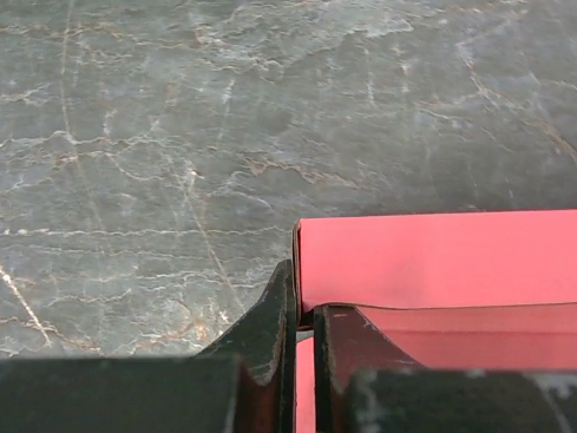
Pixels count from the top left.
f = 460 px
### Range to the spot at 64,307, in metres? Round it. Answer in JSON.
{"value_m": 0.20}

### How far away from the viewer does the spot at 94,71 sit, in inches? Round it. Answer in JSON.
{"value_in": 8}

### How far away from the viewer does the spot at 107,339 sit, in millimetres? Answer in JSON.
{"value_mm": 192}

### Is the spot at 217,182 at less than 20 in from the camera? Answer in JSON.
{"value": true}

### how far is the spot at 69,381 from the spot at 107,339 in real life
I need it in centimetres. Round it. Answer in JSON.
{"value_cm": 17}

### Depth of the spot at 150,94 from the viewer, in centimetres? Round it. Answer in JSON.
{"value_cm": 21}

